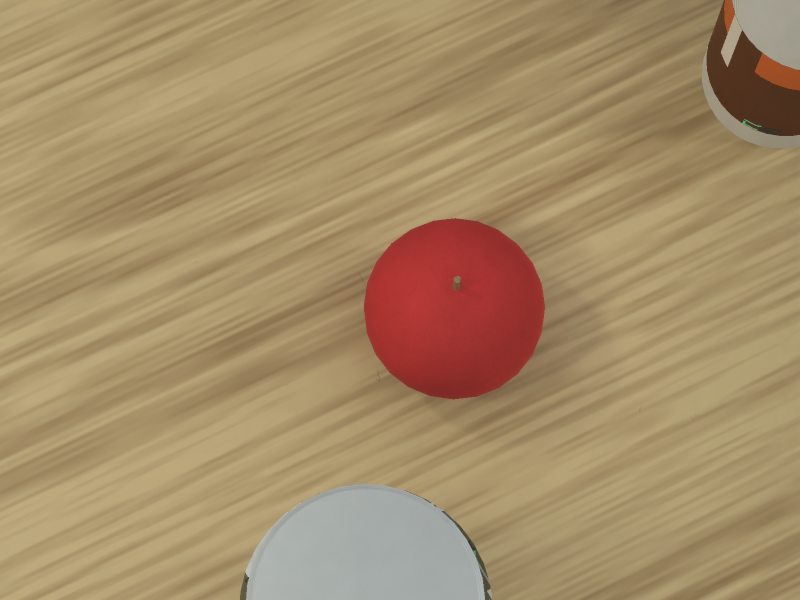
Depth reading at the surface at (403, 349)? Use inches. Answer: 33.9 inches, roughly.
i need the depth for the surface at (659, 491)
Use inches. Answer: 35.3 inches or so.
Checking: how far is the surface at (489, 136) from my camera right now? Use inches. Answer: I'd say 36.7 inches.
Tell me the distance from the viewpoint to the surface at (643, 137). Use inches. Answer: I'd say 36.7 inches.
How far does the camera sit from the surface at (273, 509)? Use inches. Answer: It's 35.2 inches away.
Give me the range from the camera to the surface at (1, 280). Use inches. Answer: Close to 36.1 inches.
